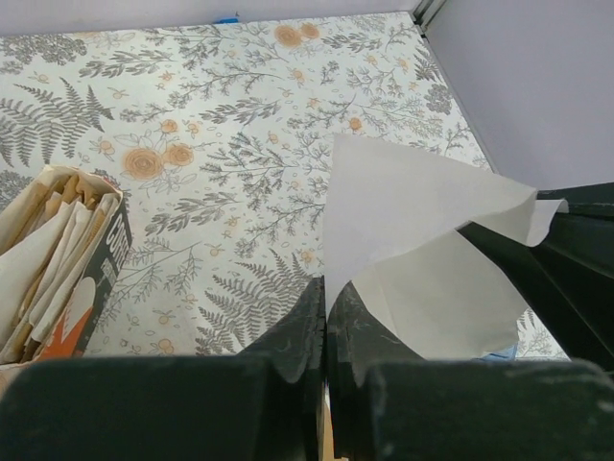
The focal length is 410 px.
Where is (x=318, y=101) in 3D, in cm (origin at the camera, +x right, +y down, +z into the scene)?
(1.7, -18.4, 59.0)

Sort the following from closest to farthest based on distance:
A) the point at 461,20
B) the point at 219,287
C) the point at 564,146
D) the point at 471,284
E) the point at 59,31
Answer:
the point at 471,284, the point at 219,287, the point at 59,31, the point at 564,146, the point at 461,20

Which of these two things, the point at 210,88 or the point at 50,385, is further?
the point at 210,88

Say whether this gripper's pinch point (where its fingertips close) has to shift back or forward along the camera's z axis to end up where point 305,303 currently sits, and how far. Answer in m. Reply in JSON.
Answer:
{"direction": "back", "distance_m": 0.037}

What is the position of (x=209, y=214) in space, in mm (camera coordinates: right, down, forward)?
(-111, -18, 485)

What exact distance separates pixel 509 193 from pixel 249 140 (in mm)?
436

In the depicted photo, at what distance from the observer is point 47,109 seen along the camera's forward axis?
0.467 meters

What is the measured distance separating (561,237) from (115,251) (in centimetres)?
35.8

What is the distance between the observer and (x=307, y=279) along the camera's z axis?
497mm

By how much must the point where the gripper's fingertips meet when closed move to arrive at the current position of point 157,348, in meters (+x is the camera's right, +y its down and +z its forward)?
(-0.158, 0.097, 0.273)

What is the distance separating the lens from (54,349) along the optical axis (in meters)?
0.310

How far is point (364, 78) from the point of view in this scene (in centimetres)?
63.3

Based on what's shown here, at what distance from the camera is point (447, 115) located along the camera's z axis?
2.187ft

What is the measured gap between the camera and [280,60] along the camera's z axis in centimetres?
59.2

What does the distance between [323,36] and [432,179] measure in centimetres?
57.0

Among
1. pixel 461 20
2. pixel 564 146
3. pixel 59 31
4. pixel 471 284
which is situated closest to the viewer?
pixel 471 284

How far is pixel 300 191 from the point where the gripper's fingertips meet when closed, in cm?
39.1

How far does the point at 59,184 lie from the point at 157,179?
0.158m

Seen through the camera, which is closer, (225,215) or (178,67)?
(225,215)

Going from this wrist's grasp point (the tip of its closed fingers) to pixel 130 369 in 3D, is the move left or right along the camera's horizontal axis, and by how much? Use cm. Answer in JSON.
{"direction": "left", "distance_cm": 2.4}

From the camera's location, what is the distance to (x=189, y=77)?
53.6 centimetres

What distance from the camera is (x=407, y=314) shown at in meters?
0.167

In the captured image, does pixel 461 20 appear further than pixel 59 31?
Yes

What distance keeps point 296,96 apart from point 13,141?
33.1 cm

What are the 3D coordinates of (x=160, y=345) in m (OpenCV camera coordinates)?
(-0.146, 0.115, 0.424)

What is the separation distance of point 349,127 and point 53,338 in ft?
1.439

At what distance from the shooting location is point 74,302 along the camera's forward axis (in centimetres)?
31.6
